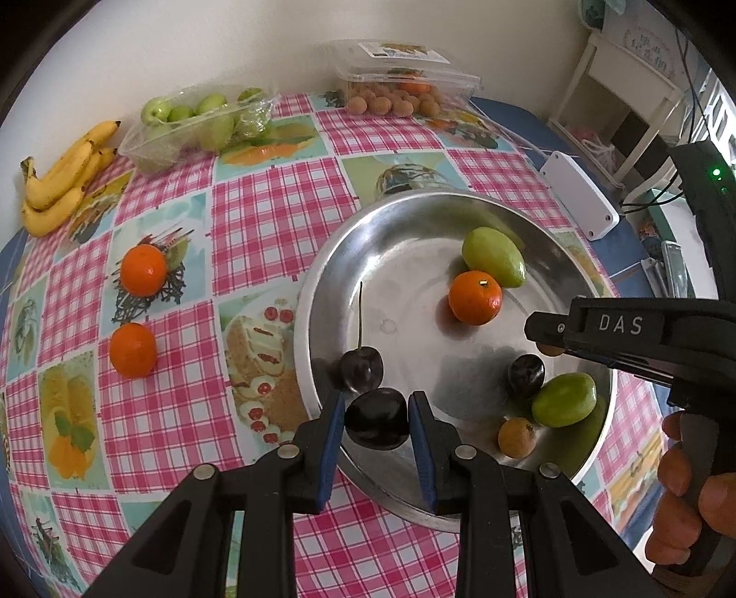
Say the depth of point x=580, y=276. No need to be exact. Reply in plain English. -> That's 7 in.
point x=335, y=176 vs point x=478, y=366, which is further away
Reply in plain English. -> Farther: point x=335, y=176
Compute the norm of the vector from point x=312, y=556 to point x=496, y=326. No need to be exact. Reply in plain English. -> Around 8 in, point to point.
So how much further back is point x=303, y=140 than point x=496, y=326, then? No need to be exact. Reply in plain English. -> 2 in farther.
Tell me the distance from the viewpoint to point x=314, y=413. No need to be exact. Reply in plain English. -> Around 5 in.
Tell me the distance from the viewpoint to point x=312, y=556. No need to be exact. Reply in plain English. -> About 5 in.
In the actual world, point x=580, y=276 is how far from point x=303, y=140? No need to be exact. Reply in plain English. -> Roughly 12 in.
